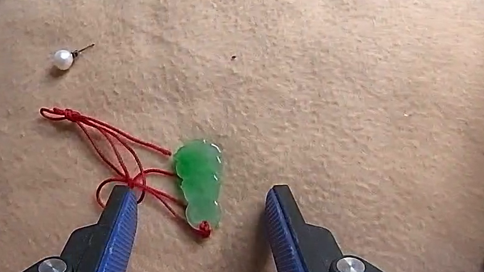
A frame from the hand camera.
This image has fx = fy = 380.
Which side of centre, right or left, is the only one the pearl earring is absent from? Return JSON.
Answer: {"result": "right"}
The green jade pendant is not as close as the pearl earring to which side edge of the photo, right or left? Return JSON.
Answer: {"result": "left"}
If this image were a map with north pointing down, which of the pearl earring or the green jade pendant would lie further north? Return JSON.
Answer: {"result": "the green jade pendant"}
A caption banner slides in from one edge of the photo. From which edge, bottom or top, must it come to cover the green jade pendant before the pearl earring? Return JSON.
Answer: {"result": "bottom"}
